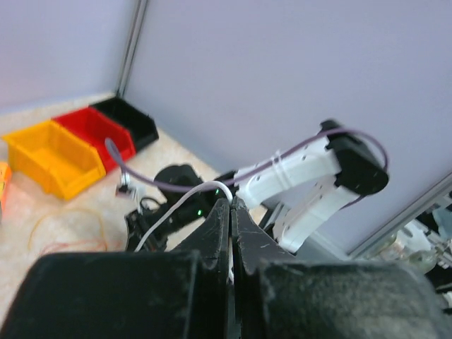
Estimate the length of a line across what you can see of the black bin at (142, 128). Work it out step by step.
True size ≈ 18.3 cm
Edge pixels: (108, 99), (151, 142)
Size in the image = sqrt((151 - 108)^2 + (142 - 99)^2) = 61 px
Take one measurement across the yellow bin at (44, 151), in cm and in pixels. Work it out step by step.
True size ≈ 13.5 cm
Edge pixels: (37, 181), (69, 132)
Size in the image = sqrt((69 - 37)^2 + (181 - 132)^2) = 59 px
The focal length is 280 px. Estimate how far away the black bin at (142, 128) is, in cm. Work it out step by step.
Distance = focal length * true size / size in the image = 280 * 18.3 / 61 = 84.0 cm
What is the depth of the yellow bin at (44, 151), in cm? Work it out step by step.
Distance = focal length * true size / size in the image = 280 * 13.5 / 59 = 64.1 cm
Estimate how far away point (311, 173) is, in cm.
46.3
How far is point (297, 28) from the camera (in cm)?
71.7
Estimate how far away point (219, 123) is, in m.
0.935
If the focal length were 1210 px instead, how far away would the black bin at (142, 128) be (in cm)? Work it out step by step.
Distance = focal length * true size / size in the image = 1210 * 18.3 / 61 = 363.0 cm
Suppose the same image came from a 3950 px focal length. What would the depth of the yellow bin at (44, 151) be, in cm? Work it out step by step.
Distance = focal length * true size / size in the image = 3950 * 13.5 / 59 = 903.8 cm
